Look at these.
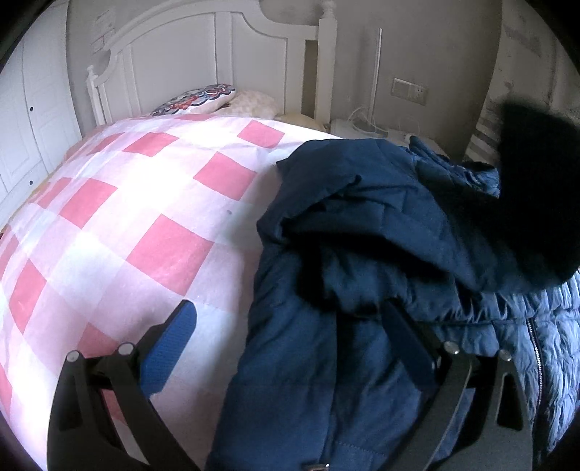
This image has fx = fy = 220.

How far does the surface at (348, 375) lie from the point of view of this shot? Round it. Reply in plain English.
Around 4 inches.

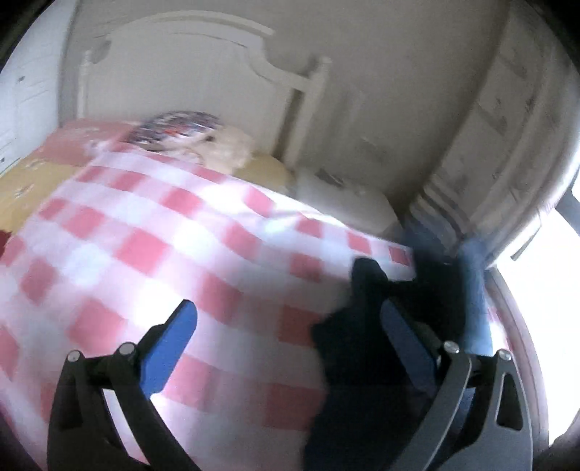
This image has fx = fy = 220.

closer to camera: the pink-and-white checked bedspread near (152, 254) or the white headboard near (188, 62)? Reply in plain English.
The pink-and-white checked bedspread, it seems.

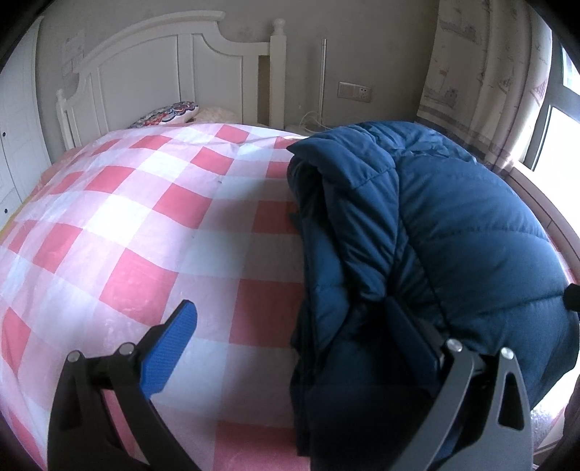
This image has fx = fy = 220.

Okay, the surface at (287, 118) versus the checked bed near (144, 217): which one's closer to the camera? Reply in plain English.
The closer one is the checked bed near (144, 217).

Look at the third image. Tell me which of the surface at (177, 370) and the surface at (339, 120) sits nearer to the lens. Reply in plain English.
The surface at (177, 370) is in front.

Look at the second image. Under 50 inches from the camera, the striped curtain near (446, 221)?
yes

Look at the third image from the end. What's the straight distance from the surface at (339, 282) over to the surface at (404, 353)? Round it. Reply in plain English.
roughly 2 inches

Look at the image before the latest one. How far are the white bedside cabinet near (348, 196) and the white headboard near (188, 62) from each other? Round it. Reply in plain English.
It comes to 40 inches.

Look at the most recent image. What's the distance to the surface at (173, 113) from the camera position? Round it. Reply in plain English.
The camera is 27 inches from the surface at (173, 113).

